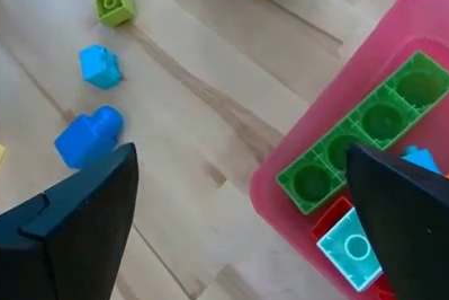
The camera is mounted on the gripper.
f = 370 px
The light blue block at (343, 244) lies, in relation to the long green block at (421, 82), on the left side of it in the image.
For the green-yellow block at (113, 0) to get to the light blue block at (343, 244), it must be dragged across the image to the right.
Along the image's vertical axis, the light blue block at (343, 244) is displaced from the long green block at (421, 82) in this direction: down.
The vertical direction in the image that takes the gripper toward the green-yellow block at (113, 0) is up.
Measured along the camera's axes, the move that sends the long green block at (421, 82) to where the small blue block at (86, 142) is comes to 9.7 inches left, 1.9 inches down and 3.0 inches forward.
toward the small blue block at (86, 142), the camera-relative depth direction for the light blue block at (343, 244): farther
